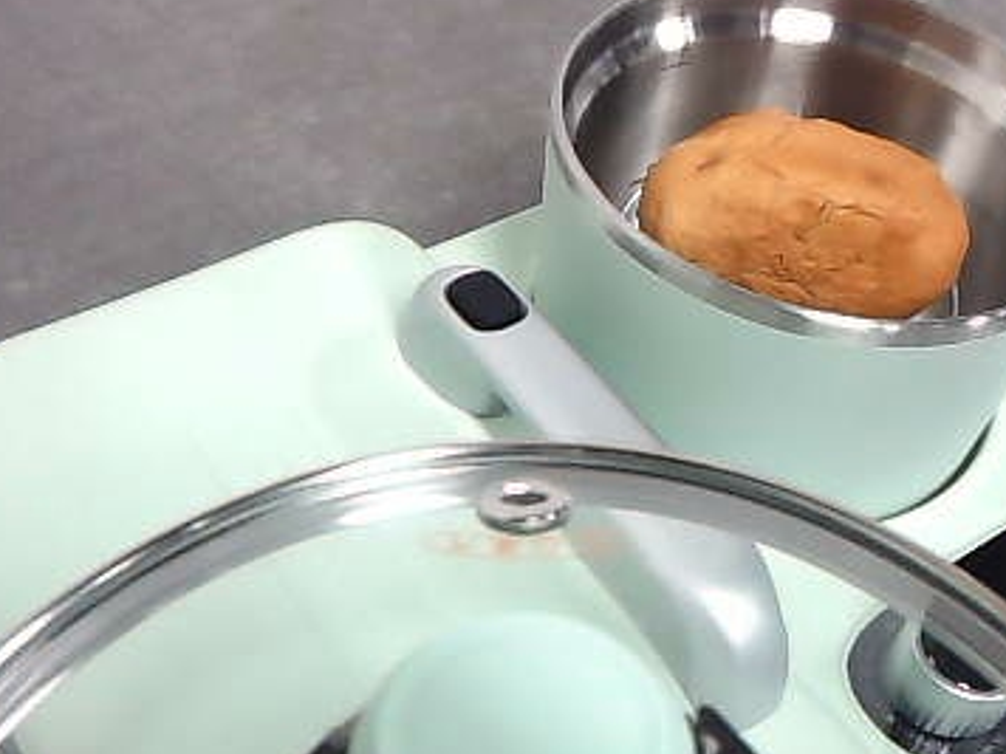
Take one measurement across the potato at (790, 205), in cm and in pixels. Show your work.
Physical size ≈ 9.1 cm
Opposite edges: (649, 167), (968, 254)
Apparent size = sqrt((968 - 649)^2 + (254 - 167)^2) = 331 px
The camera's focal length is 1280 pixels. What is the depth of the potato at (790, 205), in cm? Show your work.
Distance = focal length * physical size / apparent size = 1280 * 9.1 / 331 = 35.2 cm
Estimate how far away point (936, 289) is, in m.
0.350
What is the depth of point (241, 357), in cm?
36.1
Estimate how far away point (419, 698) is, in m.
0.111
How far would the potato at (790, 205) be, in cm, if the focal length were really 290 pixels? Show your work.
Distance = focal length * physical size / apparent size = 290 * 9.1 / 331 = 8.0 cm
